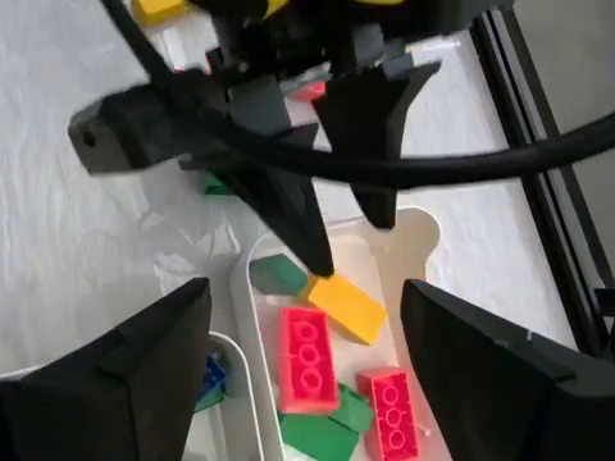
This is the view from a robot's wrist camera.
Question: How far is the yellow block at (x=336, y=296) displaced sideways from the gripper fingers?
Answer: 0.040 m to the right.

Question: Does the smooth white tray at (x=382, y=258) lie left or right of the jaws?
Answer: Right.

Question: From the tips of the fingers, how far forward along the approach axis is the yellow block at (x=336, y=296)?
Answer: 0.169 m.

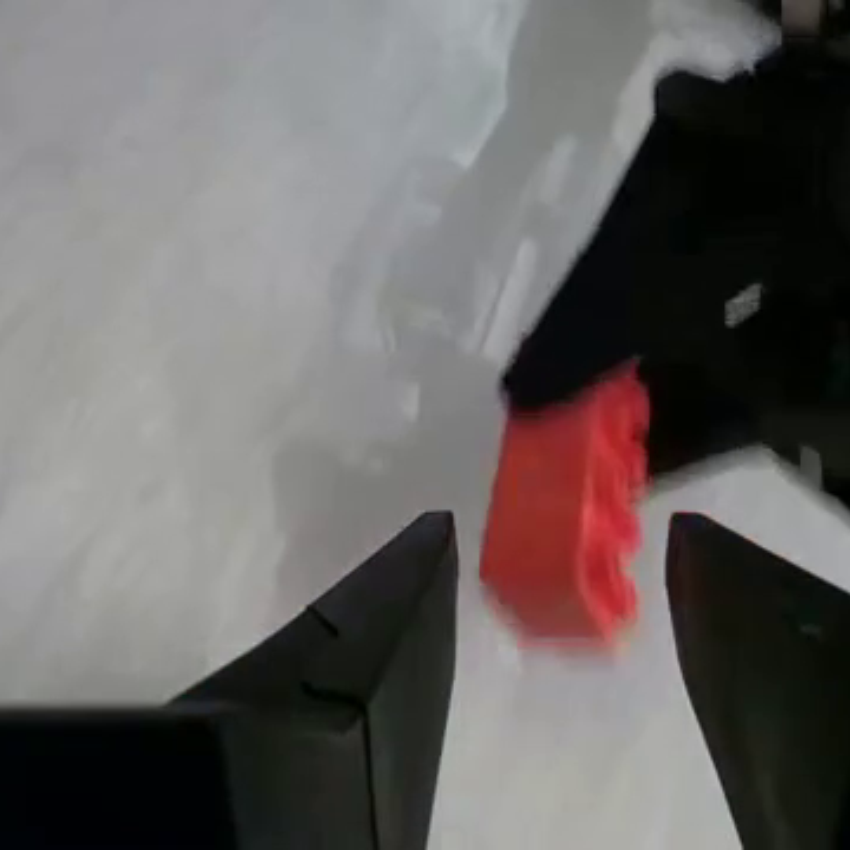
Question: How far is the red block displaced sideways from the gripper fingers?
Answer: 0.007 m to the right.

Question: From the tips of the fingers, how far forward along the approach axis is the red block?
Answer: 0.043 m.

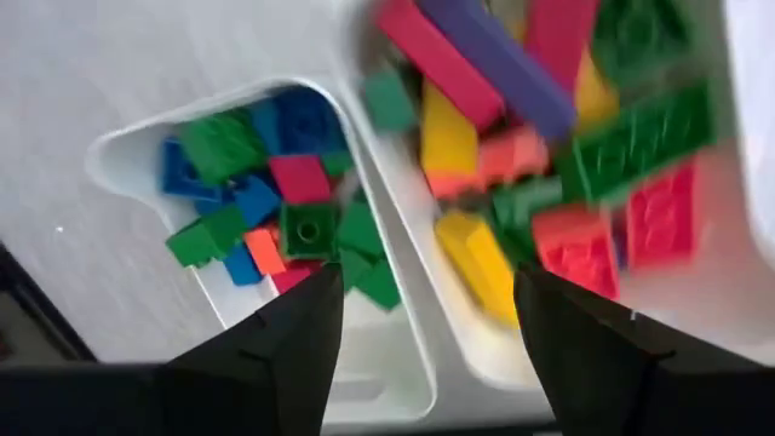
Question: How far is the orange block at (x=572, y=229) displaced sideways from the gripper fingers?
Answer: 0.078 m to the right.

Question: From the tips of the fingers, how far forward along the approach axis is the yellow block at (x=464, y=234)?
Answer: 0.080 m.

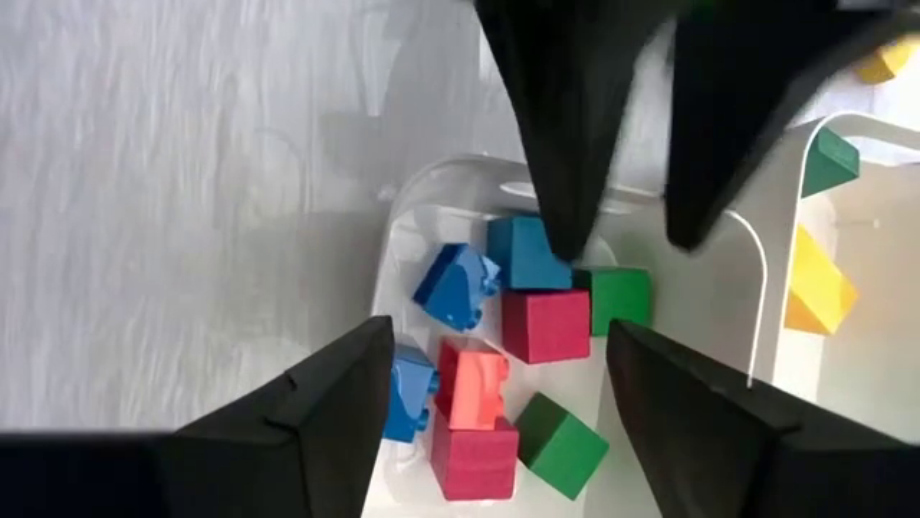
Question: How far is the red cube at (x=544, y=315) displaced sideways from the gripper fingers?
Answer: 0.025 m to the right.

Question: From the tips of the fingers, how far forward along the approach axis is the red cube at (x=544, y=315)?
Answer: 0.082 m.

